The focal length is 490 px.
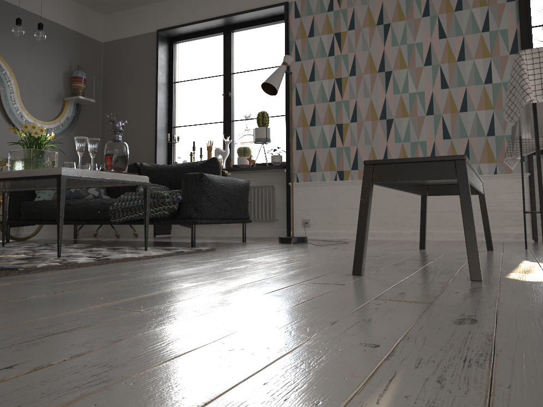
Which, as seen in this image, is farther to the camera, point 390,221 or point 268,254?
point 390,221

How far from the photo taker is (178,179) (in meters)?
4.46

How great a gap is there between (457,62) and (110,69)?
438cm

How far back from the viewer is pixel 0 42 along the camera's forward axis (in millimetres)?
5153

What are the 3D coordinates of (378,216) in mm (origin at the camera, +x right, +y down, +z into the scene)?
(1052, 126, 4819)

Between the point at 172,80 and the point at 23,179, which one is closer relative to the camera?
the point at 23,179

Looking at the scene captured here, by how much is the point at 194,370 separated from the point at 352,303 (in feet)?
2.14

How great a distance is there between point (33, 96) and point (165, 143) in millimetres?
1600

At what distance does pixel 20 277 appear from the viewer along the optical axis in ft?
6.38

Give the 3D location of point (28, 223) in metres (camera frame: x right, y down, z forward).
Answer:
(-2.25, 0.18, 4.53)

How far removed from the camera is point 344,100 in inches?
197

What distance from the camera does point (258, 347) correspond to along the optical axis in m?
0.88

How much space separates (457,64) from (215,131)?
38.6 meters

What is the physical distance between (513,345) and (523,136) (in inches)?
105

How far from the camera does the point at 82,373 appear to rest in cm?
75

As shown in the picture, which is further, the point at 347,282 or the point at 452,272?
the point at 452,272

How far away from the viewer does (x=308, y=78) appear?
17.0ft

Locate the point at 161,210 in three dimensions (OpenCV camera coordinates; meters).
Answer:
(-0.86, 0.05, 3.80)

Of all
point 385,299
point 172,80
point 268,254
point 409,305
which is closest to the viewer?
point 409,305

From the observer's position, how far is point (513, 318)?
110 centimetres

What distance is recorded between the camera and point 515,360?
792mm

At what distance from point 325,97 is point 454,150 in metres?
1.41

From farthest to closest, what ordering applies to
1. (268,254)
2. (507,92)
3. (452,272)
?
(268,254) → (452,272) → (507,92)
